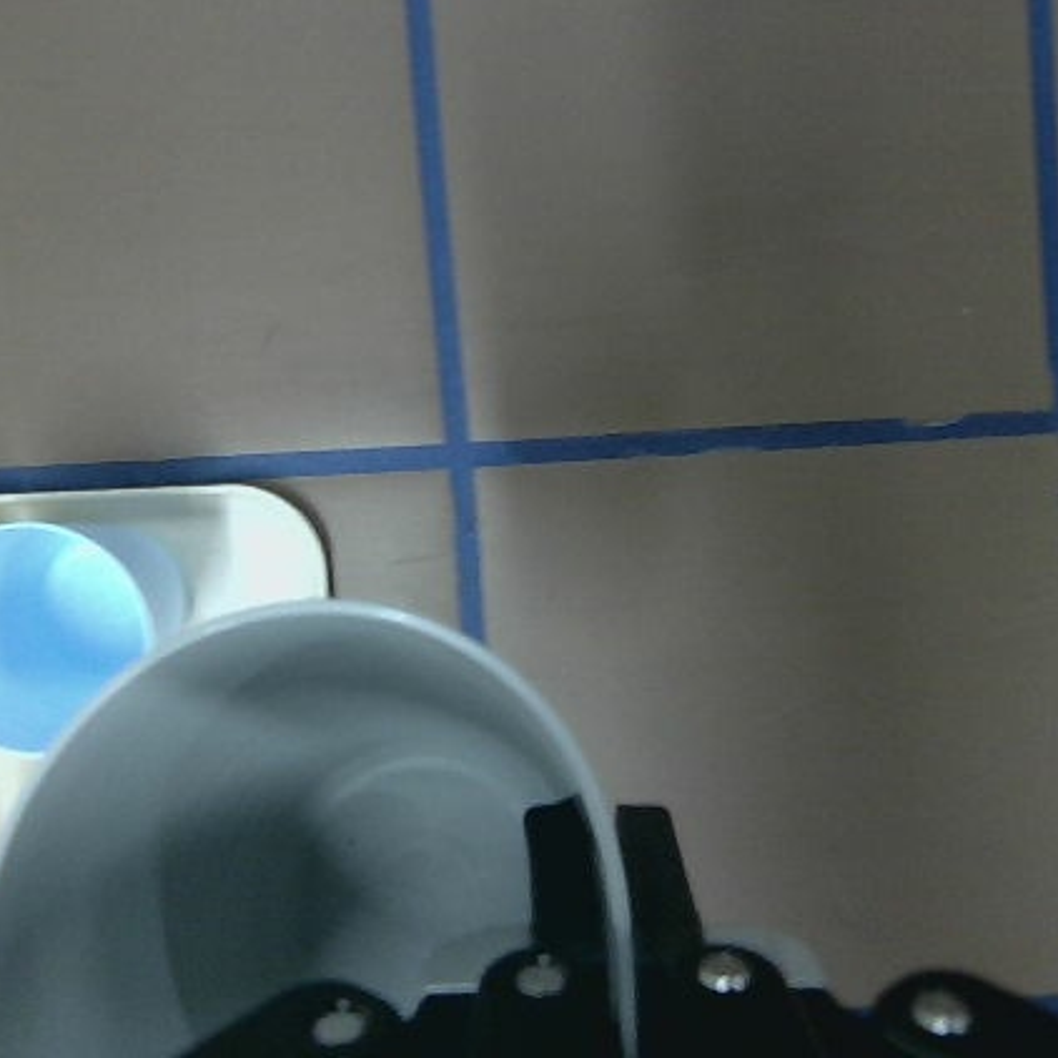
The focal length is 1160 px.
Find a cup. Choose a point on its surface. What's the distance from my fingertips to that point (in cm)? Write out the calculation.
Where the fingertips would meet: at (598, 878), depth ~ 16.0 cm
Cup: at (282, 808), depth ~ 20.1 cm
Forward = object depth - fingertip depth = 20.1 - 16.0 = 4.1 cm
Right of the fingertips ~ -5.2 cm
Down from the fingertips ~ 0.3 cm
Distance = sqrt(forward**2 + right**2 + down**2) = sqrt(4.1**2 + (-5.2)**2 + 0.3**2) = 6.6 cm
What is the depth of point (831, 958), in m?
0.469
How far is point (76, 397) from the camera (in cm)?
45.5
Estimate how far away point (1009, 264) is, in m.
0.456
